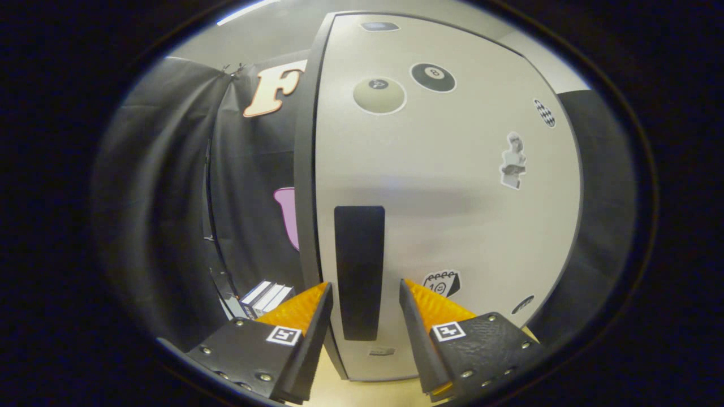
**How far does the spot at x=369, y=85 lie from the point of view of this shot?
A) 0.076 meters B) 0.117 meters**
B

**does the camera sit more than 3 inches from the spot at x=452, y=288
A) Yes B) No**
A

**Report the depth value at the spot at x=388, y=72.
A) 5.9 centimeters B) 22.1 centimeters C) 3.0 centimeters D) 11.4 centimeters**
D

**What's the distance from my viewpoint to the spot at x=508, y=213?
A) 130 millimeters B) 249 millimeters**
A

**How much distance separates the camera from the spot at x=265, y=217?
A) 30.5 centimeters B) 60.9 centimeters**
B

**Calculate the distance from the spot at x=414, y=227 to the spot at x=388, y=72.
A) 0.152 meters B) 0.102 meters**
A

